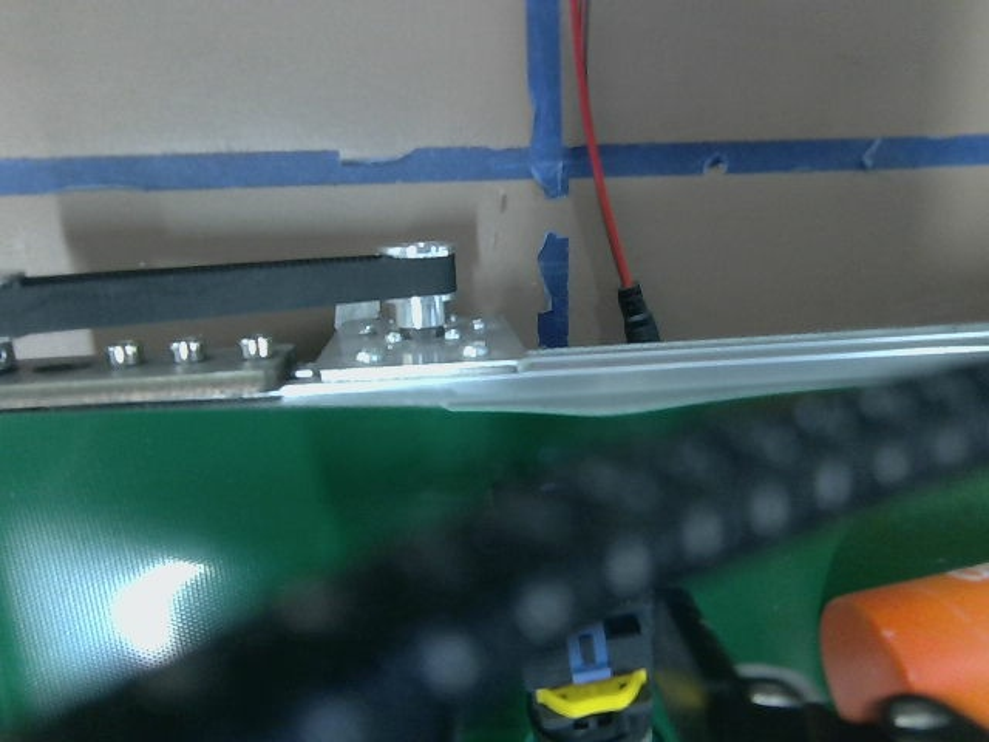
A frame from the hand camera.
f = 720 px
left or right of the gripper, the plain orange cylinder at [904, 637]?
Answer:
right
